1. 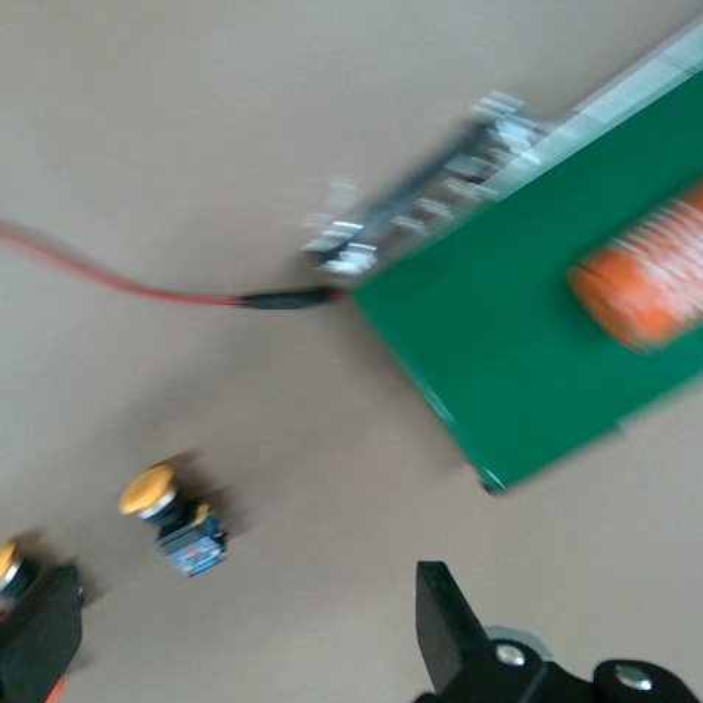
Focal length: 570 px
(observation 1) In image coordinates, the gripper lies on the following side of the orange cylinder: left.
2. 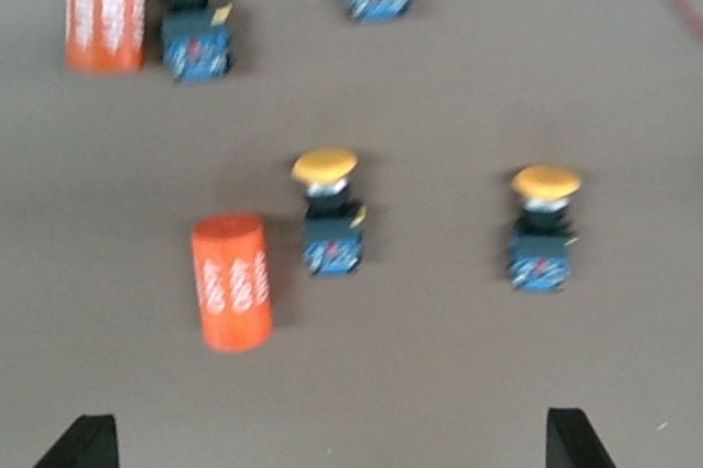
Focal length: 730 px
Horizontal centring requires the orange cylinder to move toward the right.
